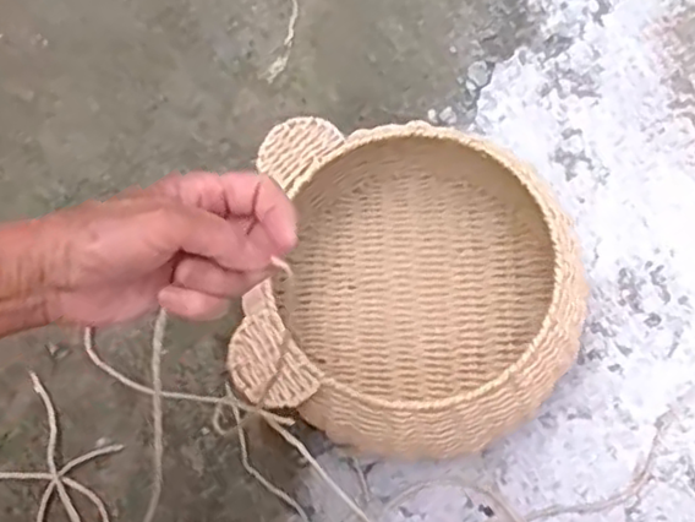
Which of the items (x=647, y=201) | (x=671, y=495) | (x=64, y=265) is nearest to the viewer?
(x=64, y=265)

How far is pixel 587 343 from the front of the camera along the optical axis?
0.788 meters

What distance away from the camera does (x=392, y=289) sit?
79.6 centimetres

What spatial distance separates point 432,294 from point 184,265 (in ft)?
1.445

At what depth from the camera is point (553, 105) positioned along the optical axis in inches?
34.42

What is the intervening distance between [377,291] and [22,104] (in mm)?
448

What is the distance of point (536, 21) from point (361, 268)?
36.8cm

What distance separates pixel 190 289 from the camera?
39.2cm

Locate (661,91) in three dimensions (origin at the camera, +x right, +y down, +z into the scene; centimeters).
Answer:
(35.3, -19.1, 88.9)

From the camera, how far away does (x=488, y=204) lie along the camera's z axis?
81.3cm

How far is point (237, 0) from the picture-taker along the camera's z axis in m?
0.903

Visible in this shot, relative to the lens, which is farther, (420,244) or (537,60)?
(537,60)

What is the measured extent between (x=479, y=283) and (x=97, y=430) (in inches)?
16.26

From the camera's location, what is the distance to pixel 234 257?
0.383 meters

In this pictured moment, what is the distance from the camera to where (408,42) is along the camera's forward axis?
0.903 meters

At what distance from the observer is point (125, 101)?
0.861m

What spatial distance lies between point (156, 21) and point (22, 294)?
61.8cm

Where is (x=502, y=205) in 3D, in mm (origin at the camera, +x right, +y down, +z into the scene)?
(160, -58, 811)

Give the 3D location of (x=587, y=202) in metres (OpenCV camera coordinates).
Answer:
(0.254, -0.061, 0.833)

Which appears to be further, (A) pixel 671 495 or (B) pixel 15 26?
(B) pixel 15 26

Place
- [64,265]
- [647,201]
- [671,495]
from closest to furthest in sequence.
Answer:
1. [64,265]
2. [671,495]
3. [647,201]

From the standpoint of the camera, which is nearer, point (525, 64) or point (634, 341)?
point (634, 341)

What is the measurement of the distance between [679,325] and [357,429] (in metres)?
0.367
